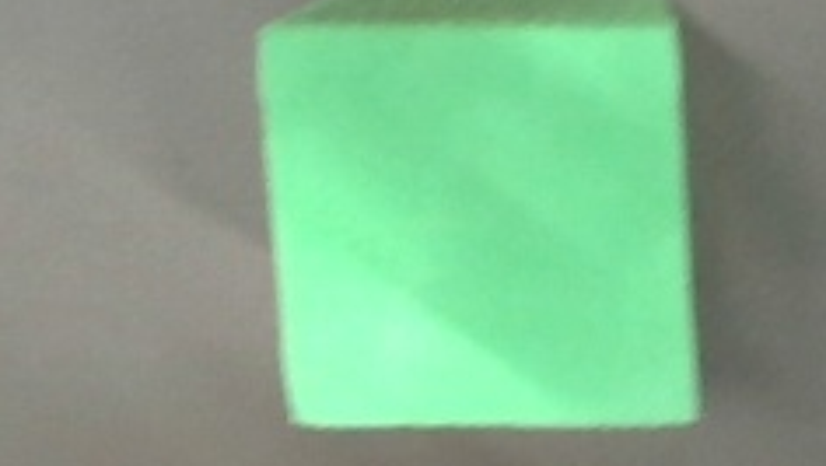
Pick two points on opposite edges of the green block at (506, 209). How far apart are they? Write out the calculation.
Actual span ~ 6.0 cm
Edges: (268, 223), (687, 199)
Apparent span = sqrt((687 - 268)**2 + (223 - 199)**2) = 420 px
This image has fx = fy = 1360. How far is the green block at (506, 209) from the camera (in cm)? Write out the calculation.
Depth = focal length * actual span / apparent span = 1360 * 6.0 / 420 = 19.4 cm
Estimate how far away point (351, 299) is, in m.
0.20
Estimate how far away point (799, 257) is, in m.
0.26
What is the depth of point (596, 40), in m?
0.19
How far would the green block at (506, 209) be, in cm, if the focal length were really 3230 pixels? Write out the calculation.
Depth = focal length * actual span / apparent span = 3230 * 6.0 / 420 = 46.1 cm
